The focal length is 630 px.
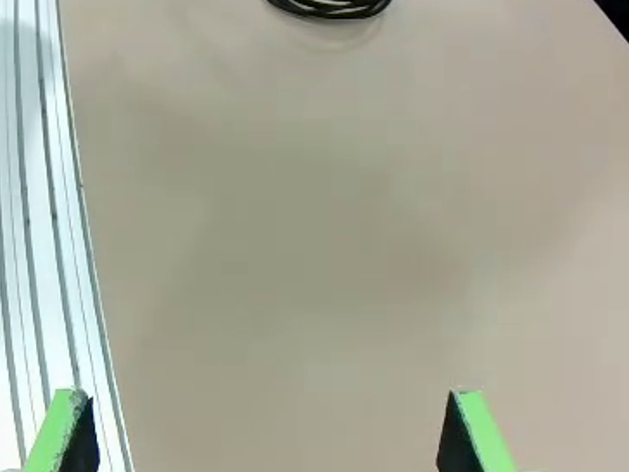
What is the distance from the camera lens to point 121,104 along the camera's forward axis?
1.632ft

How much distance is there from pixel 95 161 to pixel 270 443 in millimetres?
253

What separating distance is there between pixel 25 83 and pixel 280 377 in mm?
516

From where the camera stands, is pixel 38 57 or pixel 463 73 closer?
pixel 463 73

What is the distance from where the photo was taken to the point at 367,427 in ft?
1.274

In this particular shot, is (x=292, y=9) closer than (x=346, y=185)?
No

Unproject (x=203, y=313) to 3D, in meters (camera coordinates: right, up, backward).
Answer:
(-0.074, -0.052, -0.414)

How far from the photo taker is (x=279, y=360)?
404 mm

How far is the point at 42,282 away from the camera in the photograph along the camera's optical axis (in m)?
0.561

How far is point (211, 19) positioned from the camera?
563mm

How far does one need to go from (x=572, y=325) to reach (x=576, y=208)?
4.35 inches

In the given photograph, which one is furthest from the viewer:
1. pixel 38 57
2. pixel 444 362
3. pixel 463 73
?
pixel 38 57

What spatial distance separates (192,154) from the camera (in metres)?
0.479

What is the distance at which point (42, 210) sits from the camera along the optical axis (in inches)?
23.65

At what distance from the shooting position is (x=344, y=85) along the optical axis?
0.537m

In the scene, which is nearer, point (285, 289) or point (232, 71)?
point (285, 289)

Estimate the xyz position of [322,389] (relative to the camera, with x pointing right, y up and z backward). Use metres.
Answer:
(0.006, -0.099, -0.398)

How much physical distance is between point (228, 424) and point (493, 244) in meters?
0.241

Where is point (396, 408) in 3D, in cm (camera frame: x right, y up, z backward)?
(5.5, -11.2, -39.7)

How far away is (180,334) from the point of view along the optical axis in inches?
15.92

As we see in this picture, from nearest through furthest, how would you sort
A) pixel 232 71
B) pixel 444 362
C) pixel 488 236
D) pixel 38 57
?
1. pixel 444 362
2. pixel 488 236
3. pixel 232 71
4. pixel 38 57

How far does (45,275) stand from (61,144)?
16.3cm

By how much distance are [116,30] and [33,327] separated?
11.42 inches
